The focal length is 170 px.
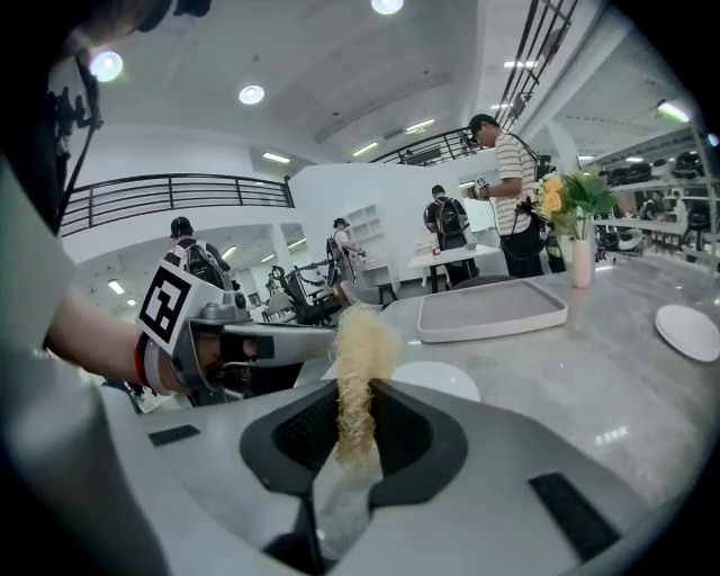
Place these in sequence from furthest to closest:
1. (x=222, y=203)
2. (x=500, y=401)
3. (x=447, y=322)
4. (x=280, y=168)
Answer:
(x=280, y=168) > (x=222, y=203) > (x=447, y=322) > (x=500, y=401)

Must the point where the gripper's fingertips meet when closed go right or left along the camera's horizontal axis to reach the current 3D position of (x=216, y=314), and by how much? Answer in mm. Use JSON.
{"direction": "left", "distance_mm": 106}

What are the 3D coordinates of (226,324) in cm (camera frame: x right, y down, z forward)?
(-10.7, 2.6, 11.6)

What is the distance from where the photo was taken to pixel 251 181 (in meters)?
3.133

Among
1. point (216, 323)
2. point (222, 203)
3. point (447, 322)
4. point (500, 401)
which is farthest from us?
point (222, 203)

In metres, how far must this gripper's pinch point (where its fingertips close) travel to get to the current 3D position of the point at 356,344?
0.019

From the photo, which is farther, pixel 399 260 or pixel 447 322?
pixel 399 260

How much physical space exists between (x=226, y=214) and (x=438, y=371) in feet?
13.348

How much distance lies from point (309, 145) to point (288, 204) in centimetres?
236.0

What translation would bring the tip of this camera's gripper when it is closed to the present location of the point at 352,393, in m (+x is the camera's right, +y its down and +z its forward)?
(0.003, 0.008, -0.013)

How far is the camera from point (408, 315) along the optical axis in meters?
0.468

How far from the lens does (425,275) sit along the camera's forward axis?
3293 mm

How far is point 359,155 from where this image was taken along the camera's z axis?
419.3 cm

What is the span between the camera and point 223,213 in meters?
2.653

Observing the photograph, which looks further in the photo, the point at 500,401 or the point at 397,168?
the point at 397,168

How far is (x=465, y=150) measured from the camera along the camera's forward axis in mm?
3030

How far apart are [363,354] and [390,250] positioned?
352.1 centimetres

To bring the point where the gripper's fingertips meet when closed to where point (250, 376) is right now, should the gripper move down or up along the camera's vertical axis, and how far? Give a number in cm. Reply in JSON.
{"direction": "down", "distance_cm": 2.5}

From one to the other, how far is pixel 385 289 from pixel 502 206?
3.557 ft

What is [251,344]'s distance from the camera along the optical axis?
0.396ft

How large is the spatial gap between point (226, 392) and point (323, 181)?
173.61 inches

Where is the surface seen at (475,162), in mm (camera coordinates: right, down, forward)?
(2522, -2822, 2745)

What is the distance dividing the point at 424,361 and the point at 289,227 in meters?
4.480

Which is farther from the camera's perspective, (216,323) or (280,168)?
(280,168)

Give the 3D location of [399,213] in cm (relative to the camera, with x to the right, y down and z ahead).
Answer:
(81.9, -159.5, 320.6)

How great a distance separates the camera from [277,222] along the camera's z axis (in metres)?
3.613

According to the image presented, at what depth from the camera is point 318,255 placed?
13.212 feet
